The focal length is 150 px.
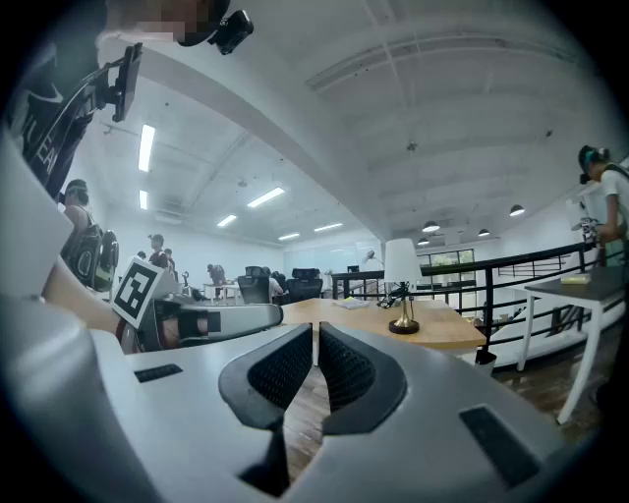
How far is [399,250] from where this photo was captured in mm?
558

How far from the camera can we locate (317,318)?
2.804 feet
